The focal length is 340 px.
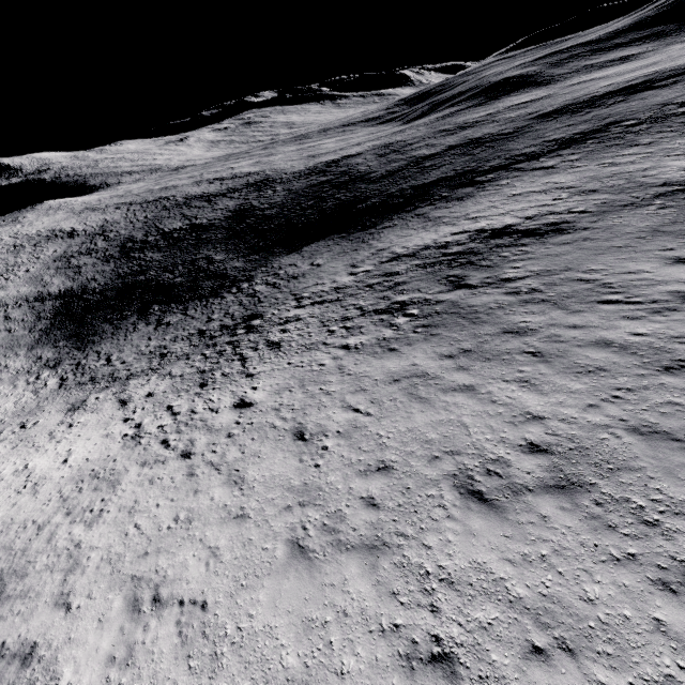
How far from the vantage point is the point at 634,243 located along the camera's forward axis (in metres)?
15.2

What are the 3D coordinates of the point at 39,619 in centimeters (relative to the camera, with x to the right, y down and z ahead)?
(-750, 683, 846)

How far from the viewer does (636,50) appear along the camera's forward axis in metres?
73.8

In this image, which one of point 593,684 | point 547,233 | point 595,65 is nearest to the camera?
point 593,684

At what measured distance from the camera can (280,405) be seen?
562 inches

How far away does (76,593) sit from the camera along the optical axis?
8844mm

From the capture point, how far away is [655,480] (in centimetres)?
669

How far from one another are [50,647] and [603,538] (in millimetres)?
11752

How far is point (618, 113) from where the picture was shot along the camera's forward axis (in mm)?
34688

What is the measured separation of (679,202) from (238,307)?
31.1 metres

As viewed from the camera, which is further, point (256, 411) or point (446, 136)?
point (446, 136)

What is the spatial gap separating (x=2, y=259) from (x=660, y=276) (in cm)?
9201

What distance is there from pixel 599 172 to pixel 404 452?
26818 millimetres

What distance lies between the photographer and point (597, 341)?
10719mm

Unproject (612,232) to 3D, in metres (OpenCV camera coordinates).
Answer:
(13.18, -5.35, 16.70)

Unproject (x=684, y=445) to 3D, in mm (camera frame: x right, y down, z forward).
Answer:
(7055, 2131, 7066)

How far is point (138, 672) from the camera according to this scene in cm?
659

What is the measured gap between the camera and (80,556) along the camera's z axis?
10094 millimetres

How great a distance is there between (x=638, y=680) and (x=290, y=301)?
26.2 meters

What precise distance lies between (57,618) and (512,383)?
13.4m

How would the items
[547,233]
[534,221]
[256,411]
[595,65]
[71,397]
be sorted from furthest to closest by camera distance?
[595,65] → [71,397] → [534,221] → [547,233] → [256,411]

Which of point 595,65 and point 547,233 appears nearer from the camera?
point 547,233

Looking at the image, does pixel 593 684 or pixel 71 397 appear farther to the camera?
pixel 71 397
